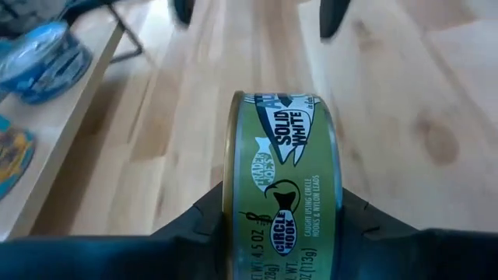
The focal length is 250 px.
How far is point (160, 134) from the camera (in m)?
0.234
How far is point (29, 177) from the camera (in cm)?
18.4
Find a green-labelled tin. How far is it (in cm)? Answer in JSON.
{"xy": [282, 187], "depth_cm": 7.4}
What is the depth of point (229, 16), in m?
0.316
